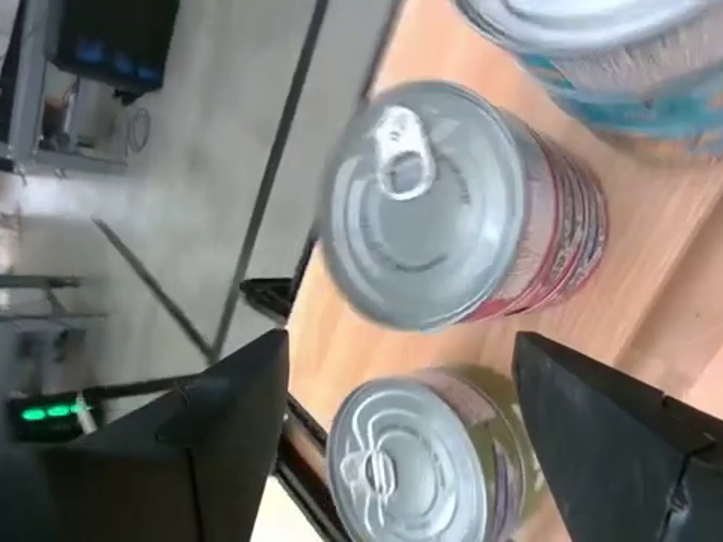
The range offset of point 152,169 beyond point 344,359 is 7.3 feet.
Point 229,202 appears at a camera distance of 6.7 feet.
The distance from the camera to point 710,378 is 0.7 feet.
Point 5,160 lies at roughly 8.3 feet from the camera.
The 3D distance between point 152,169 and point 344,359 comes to 8.3 feet.
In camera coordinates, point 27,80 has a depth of 7.6 feet.
